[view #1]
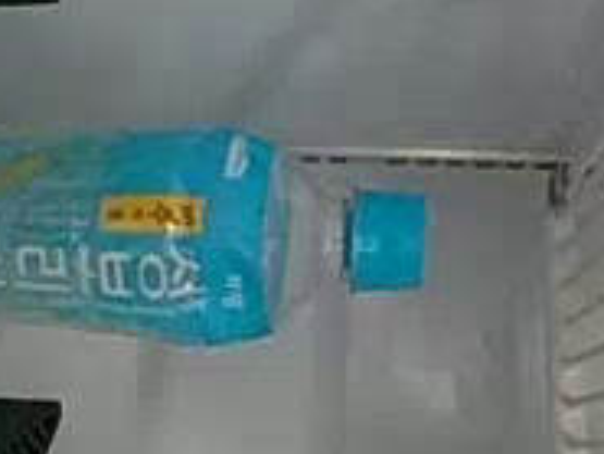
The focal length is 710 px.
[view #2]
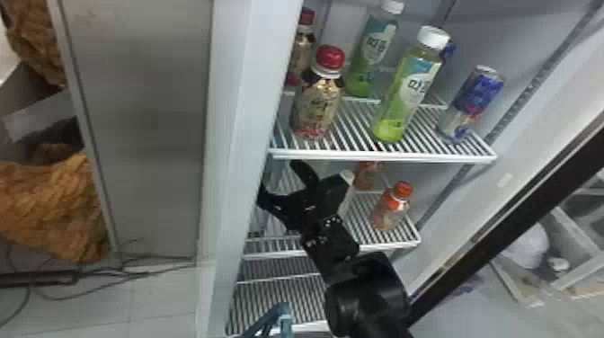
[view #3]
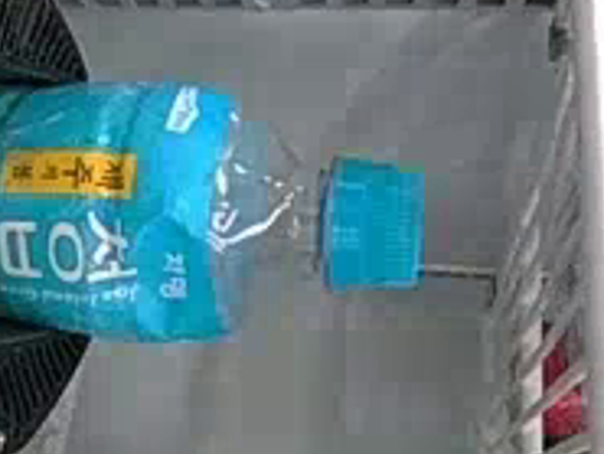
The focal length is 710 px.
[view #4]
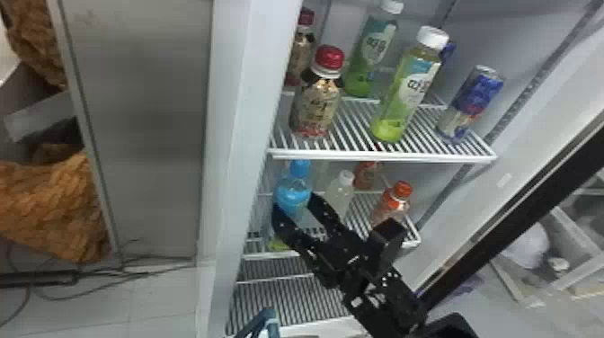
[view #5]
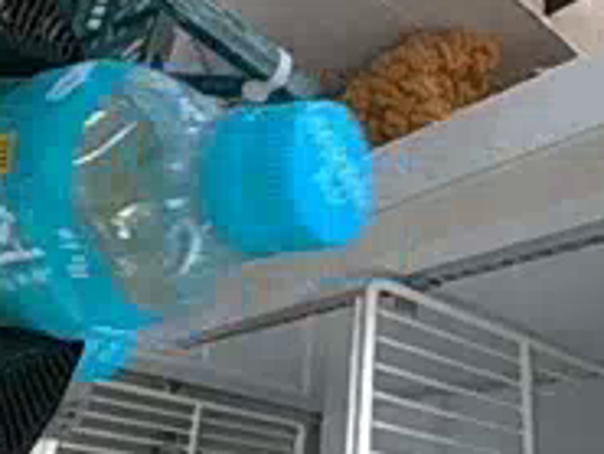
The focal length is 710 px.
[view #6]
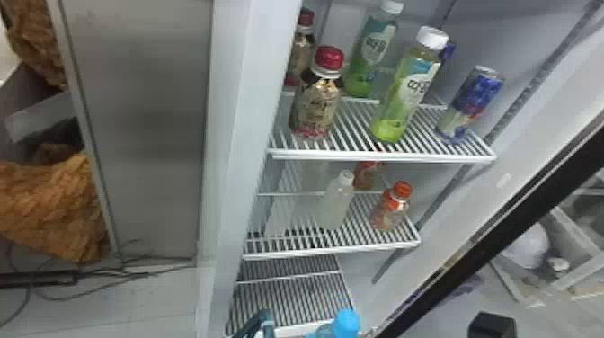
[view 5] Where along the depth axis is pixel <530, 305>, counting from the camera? 47.9 cm.
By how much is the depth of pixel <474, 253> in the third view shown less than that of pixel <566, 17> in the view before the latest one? 87.9 cm.
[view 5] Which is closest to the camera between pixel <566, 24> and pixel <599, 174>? Pixel <599, 174>.
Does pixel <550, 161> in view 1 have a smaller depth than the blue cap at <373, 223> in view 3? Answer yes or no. No.
